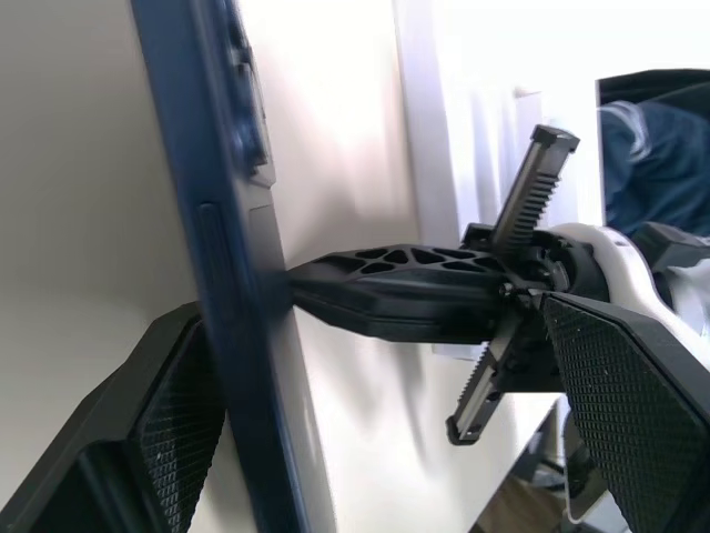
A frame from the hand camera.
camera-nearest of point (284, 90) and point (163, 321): Point (163, 321).
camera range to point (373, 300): 0.119 m.
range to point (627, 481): 0.070 m.
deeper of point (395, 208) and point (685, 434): Point (395, 208).
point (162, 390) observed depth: 0.064 m.
